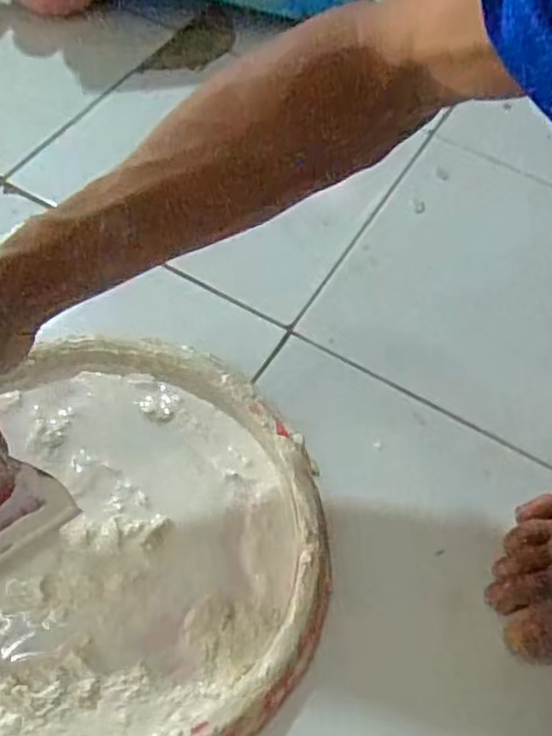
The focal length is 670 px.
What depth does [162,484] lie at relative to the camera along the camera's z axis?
45.8 cm

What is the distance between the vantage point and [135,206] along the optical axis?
0.35m

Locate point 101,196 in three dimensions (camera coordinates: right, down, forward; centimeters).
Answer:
(-9.2, -8.7, 34.7)

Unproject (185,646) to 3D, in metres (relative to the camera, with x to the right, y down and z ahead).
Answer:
(-0.056, 0.171, 0.392)

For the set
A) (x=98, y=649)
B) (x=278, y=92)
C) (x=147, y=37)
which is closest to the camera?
(x=278, y=92)

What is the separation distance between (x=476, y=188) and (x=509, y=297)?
12.4 cm

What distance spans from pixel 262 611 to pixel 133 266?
222mm

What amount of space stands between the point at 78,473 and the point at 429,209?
417 mm

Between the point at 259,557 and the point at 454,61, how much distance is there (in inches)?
11.50

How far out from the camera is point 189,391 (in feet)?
1.64

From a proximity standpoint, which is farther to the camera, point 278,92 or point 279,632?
point 279,632

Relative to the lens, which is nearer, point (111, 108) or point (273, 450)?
point (273, 450)

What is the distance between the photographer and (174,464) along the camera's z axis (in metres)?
0.47

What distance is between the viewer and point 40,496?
0.41 meters

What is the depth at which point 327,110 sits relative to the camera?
13.50 inches

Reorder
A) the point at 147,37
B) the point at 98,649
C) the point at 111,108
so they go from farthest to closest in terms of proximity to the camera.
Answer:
the point at 147,37 → the point at 111,108 → the point at 98,649

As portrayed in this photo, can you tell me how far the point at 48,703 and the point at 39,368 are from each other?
23.9cm

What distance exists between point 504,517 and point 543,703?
12.2cm

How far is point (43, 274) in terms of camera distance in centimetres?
34.7

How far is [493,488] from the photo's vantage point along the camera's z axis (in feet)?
1.66

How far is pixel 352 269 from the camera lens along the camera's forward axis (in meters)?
0.61

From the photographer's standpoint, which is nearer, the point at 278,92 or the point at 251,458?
the point at 278,92

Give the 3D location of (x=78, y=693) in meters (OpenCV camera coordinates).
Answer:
(-0.116, 0.191, 0.364)
